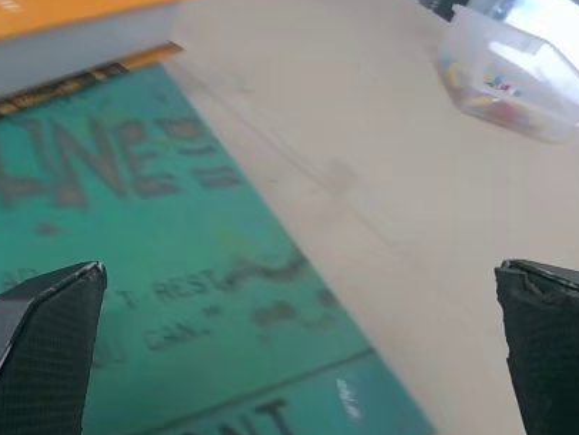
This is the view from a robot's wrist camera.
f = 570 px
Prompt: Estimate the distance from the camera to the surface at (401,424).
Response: 14.7 cm.

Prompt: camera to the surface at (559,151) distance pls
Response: 43.8 cm.

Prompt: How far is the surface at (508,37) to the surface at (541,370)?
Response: 41.3 cm.

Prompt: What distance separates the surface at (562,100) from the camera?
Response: 43.5 cm.

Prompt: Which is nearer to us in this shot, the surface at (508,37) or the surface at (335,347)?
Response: The surface at (335,347).

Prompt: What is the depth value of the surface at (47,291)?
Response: 7.8 cm.

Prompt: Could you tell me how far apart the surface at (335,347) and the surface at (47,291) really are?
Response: 9.7 cm.

